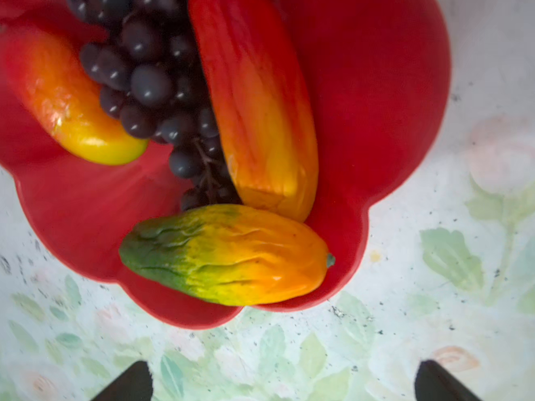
Should the green-to-orange toy mango go left or right, in this view, to end up in line with the gripper?
right
Could you check whether the gripper is right or left of the long red-orange toy fruit located at x=255, y=90 in this image?
right
Which way, up or down in the image, would the green-to-orange toy mango have to slide to end up at the long red-orange toy fruit located at x=255, y=90?
up
